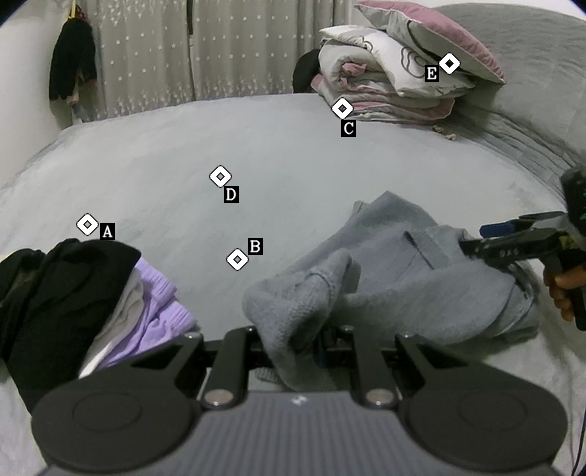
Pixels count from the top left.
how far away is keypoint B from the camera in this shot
Approx. 317 mm.

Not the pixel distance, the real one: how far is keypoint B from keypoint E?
Approx. 997 mm.

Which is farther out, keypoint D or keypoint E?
Keypoint E.

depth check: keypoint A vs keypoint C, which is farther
Keypoint C.

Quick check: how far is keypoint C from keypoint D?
Approx. 669 mm.

